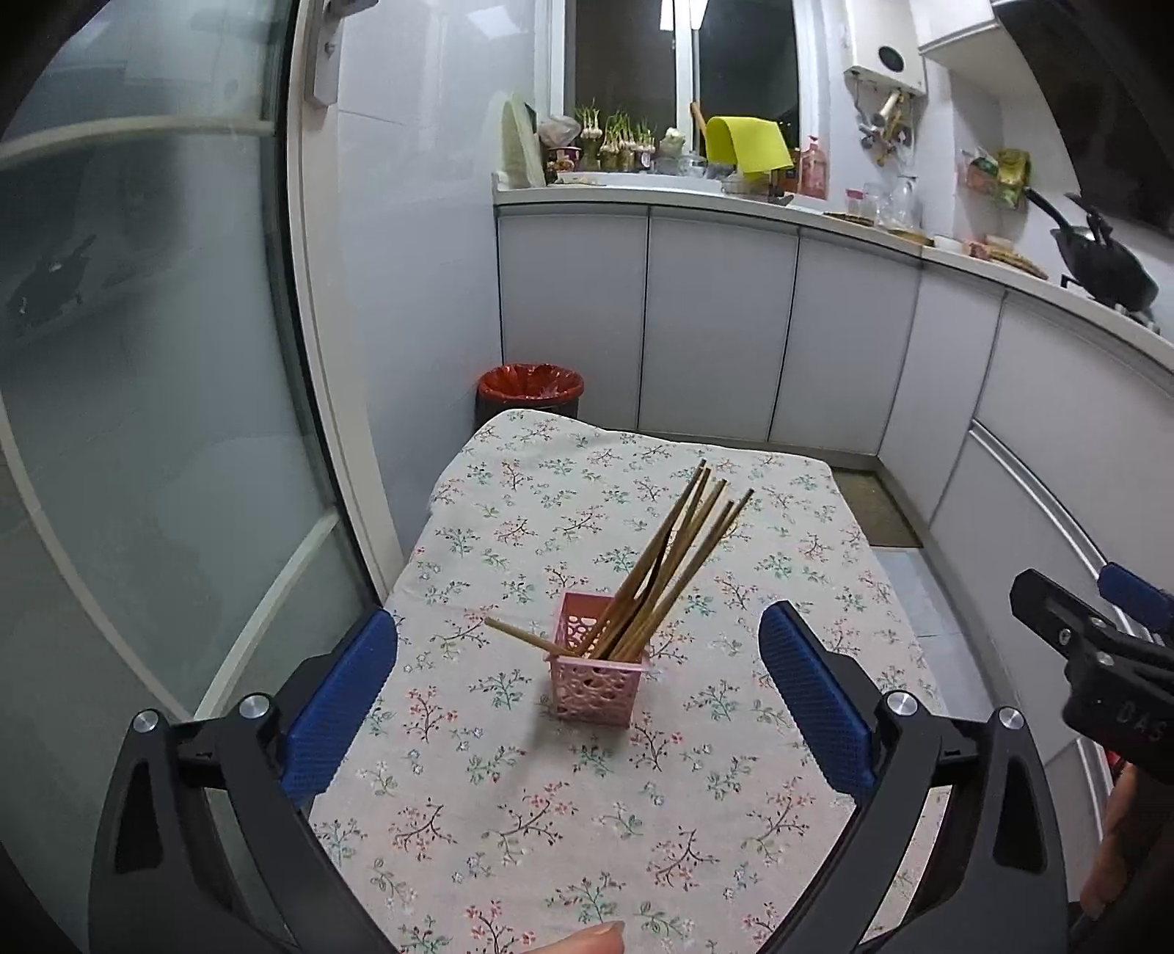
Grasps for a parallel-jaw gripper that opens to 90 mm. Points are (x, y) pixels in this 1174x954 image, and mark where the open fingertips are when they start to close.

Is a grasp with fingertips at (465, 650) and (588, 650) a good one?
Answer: Yes

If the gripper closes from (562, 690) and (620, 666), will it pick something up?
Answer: No

